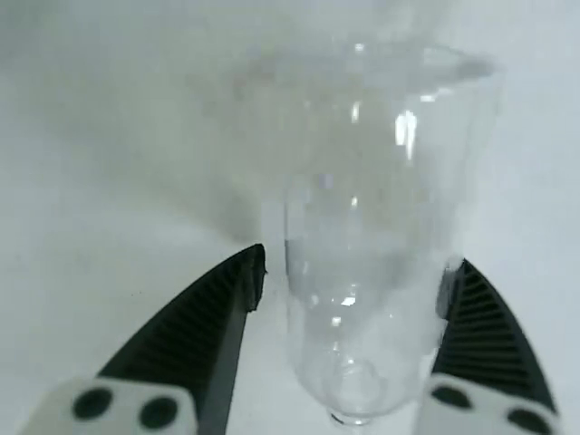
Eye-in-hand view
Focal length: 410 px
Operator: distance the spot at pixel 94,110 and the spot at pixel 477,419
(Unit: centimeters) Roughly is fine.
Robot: 13cm
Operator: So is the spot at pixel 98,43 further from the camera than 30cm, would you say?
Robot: no
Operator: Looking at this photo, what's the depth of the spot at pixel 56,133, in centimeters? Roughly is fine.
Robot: 13cm
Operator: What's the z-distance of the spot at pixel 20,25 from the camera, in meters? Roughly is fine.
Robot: 0.12m
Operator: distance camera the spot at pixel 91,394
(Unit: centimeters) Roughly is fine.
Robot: 7cm
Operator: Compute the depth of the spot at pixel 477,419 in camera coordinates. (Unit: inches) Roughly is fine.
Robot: 3in
